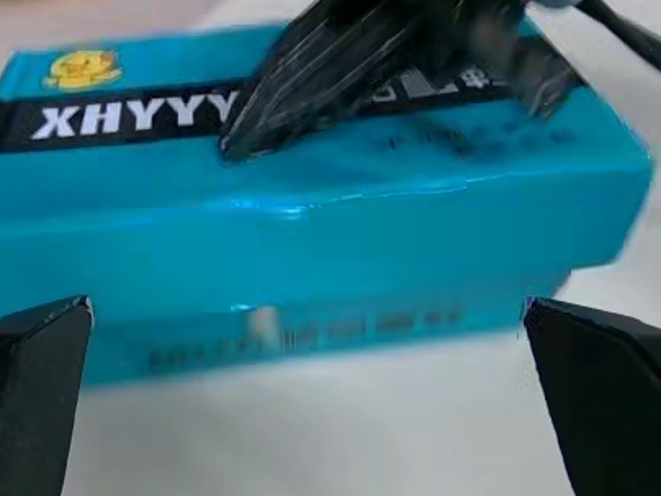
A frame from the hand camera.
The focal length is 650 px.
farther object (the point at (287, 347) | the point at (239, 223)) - the point at (287, 347)
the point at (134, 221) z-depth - 18.4 centimetres
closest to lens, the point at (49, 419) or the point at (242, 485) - the point at (49, 419)
